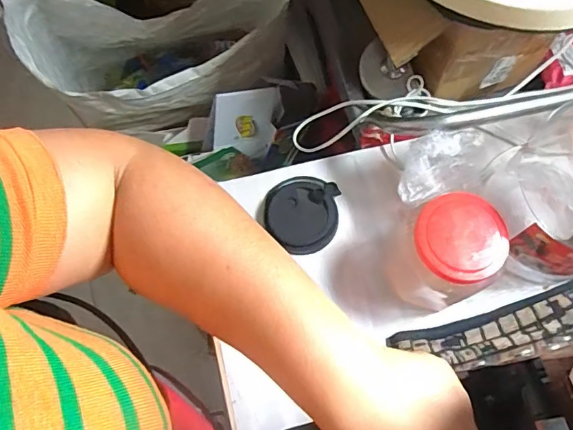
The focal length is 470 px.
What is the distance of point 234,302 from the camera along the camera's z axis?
269mm

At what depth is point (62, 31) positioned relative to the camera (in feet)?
2.924

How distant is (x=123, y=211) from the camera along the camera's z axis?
11.03 inches

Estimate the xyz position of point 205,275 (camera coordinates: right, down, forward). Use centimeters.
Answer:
(-4.6, 3.5, 27.1)

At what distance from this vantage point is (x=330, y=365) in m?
0.247

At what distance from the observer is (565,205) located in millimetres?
588

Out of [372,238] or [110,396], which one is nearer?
[110,396]

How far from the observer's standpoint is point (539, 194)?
592 millimetres

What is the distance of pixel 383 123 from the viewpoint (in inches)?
21.27

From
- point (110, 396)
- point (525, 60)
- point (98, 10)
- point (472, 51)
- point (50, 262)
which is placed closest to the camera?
point (110, 396)

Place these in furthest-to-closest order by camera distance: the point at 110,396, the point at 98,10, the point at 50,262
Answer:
1. the point at 98,10
2. the point at 50,262
3. the point at 110,396

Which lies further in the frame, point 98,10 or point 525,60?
point 98,10

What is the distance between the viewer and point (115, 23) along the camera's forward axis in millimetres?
830

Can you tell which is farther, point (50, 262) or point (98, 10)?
point (98, 10)

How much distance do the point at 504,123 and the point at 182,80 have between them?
475 millimetres

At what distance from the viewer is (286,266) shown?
0.280 m

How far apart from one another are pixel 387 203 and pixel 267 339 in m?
0.352

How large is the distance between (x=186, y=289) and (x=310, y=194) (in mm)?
309

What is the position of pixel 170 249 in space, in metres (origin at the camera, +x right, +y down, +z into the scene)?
(-0.066, 0.019, 0.273)

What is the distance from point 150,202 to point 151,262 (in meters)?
0.035

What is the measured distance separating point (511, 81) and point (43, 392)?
25.64 inches

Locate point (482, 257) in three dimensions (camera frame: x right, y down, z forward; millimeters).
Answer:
(186, 41, 442)

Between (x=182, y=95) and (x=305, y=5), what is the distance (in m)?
0.387
